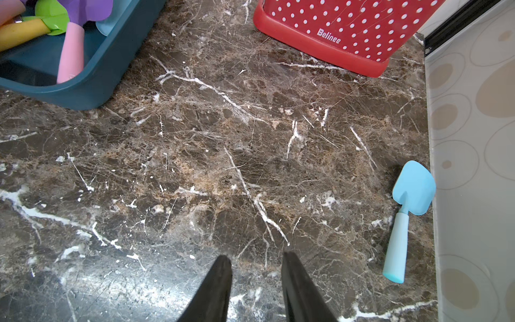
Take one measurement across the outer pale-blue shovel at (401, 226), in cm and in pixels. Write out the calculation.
Actual span: about 19.8 cm
Edge pixels: (384, 275), (423, 165)
Apparent span = sqrt((423 - 384)^2 + (275 - 165)^2) = 117 px
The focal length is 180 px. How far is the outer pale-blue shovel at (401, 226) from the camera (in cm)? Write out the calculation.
Depth = focal length * actual span / apparent span = 180 * 19.8 / 117 = 30.5 cm
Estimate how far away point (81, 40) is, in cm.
26.3
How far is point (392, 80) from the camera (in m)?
0.396
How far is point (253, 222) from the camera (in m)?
0.273
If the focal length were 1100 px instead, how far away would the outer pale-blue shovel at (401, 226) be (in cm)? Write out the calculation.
Depth = focal length * actual span / apparent span = 1100 * 19.8 / 117 = 186.2 cm
